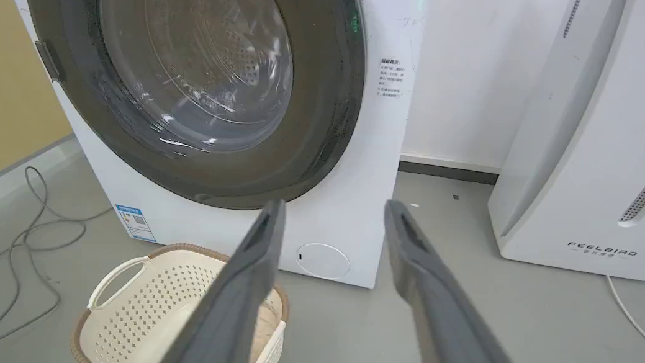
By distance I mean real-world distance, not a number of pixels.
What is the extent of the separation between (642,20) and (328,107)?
1.478ft

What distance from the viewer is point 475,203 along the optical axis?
913 millimetres

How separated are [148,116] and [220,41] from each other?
0.19 metres

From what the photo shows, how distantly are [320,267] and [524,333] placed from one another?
1.430 ft

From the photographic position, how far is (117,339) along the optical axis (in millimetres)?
510

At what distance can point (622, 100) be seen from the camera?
45.4cm

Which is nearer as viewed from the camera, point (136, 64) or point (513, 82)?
point (136, 64)

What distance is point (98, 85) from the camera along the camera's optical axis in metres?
0.48

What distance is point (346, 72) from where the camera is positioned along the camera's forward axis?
0.35m

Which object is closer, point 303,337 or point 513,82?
point 303,337

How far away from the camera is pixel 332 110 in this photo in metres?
0.38

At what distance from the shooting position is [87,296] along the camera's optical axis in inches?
26.08

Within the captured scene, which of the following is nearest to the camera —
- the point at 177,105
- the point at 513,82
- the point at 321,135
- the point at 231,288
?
the point at 231,288

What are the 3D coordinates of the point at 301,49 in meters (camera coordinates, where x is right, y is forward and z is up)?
(-0.024, 0.364, 0.155)

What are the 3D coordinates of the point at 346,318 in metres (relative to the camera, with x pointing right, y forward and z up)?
(0.051, 0.621, -0.282)

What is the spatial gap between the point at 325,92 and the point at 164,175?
34.3cm

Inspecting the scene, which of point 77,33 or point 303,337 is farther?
point 303,337

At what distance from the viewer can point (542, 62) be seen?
0.74m

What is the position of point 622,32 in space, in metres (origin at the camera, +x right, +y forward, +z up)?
(0.430, 0.415, 0.214)

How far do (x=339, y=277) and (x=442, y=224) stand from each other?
0.37 metres

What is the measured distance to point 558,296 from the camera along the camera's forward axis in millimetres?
650

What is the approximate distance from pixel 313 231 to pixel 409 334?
282 millimetres

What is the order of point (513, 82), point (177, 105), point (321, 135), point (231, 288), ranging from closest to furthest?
point (231, 288), point (321, 135), point (177, 105), point (513, 82)
